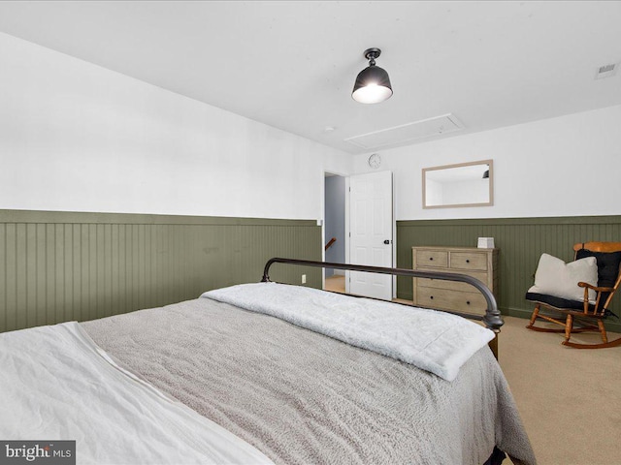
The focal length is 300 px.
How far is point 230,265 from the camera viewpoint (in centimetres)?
357

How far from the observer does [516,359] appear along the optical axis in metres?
2.64

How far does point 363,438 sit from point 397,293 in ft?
14.7

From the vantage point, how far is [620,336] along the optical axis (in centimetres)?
323

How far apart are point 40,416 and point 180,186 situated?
2.63 meters

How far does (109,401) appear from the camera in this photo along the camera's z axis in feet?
2.68

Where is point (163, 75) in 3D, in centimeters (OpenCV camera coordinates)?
(-132, -141, 273)

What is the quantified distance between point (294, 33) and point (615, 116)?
3.73 m

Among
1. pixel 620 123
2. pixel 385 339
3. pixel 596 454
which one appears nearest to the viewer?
pixel 385 339

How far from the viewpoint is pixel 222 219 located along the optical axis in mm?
3486

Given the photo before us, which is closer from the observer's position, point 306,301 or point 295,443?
point 295,443

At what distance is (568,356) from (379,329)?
99.5 inches

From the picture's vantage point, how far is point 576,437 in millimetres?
1687

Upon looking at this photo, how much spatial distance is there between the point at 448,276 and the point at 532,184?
3228 millimetres

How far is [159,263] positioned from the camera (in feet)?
9.75

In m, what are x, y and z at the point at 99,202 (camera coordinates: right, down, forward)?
(-1.80, -0.25, 2.60)

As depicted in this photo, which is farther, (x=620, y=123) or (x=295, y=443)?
(x=620, y=123)

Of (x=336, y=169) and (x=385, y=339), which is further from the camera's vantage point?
(x=336, y=169)

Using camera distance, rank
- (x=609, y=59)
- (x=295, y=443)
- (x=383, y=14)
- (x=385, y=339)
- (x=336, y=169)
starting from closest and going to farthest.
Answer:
1. (x=295, y=443)
2. (x=385, y=339)
3. (x=383, y=14)
4. (x=609, y=59)
5. (x=336, y=169)

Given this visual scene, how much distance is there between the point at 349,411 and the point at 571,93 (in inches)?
153

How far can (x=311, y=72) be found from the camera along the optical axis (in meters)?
2.66

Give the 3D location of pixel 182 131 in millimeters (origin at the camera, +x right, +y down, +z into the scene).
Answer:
(-1317, -1046, 3143)

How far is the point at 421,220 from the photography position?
4785 millimetres
